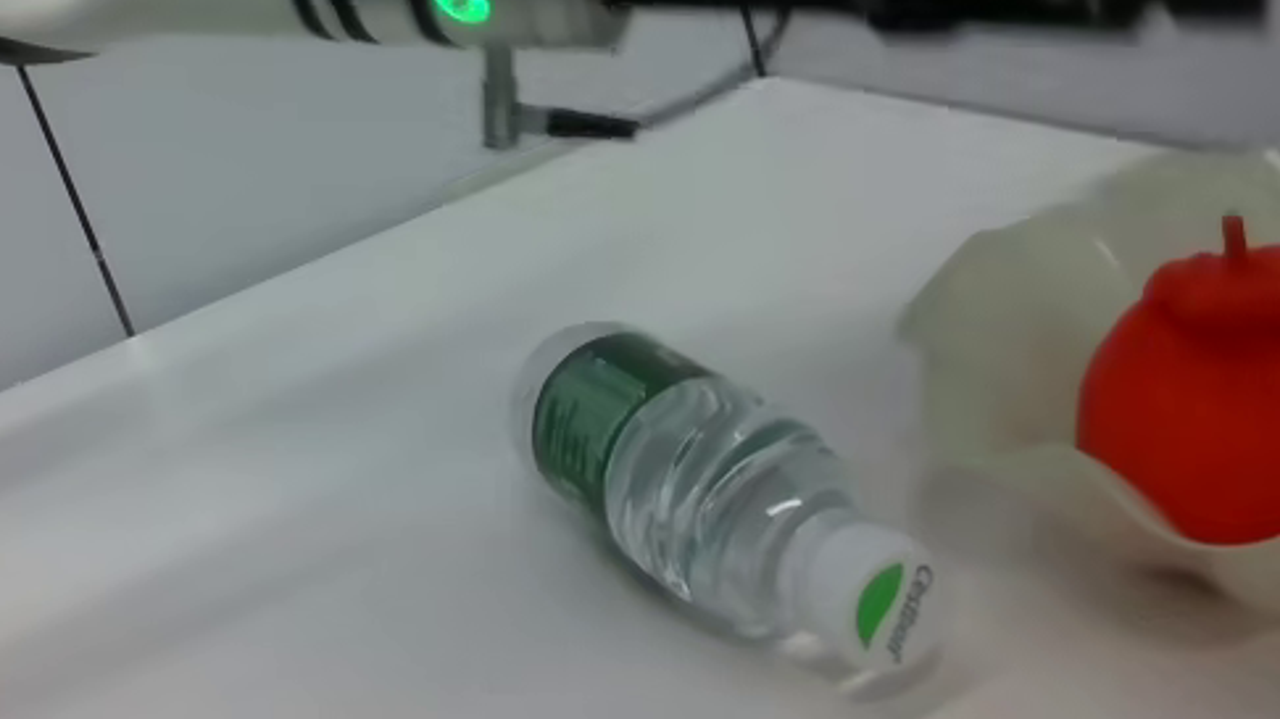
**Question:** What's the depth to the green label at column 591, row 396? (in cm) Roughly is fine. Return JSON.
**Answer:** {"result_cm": 48}

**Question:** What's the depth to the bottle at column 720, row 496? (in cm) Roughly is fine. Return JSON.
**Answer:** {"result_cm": 42}

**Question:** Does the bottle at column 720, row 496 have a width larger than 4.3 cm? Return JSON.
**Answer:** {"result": true}

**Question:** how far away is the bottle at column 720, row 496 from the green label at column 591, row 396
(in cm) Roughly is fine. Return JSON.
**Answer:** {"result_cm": 7}

